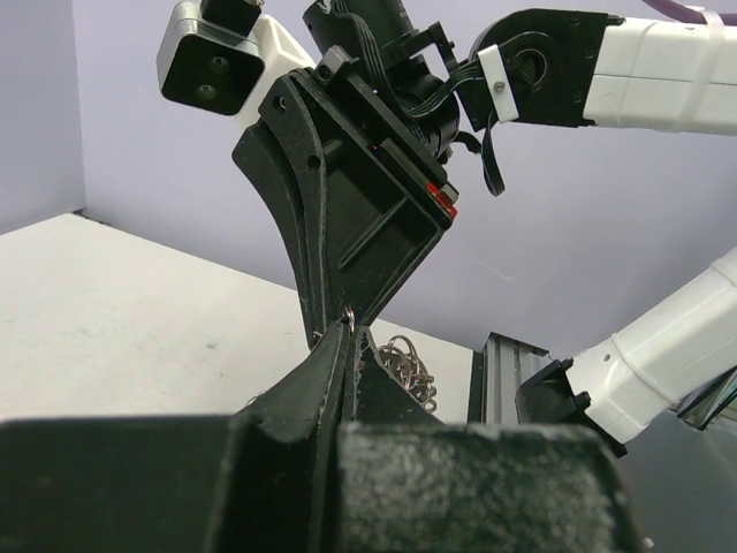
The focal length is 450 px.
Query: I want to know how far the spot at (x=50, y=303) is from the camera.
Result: 54.7 cm
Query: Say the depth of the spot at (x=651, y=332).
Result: 33.7 cm
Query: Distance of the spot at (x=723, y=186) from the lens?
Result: 54.7 cm
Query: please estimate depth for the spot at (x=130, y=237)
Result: 72.6 cm
